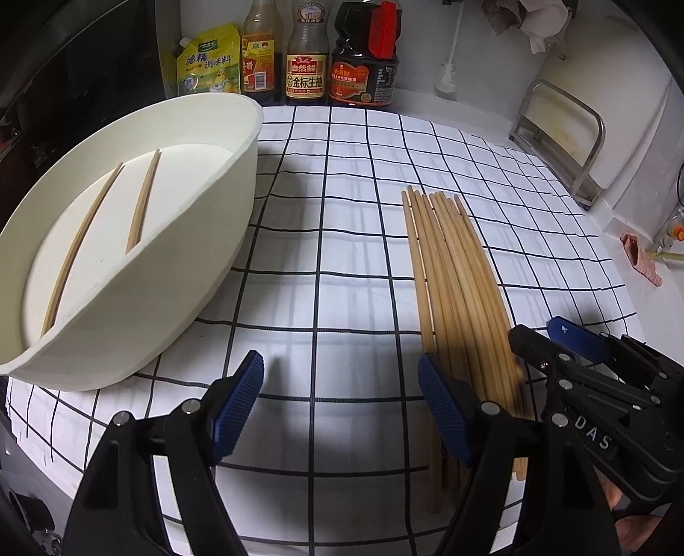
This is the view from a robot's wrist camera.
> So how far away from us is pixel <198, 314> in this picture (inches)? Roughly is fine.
5 in
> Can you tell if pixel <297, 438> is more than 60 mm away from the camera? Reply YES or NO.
YES
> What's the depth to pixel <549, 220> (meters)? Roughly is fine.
0.23 m
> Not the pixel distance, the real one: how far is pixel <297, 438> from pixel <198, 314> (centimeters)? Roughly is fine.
9 cm
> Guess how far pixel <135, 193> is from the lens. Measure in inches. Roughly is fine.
7 in
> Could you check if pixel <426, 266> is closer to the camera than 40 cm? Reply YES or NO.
YES
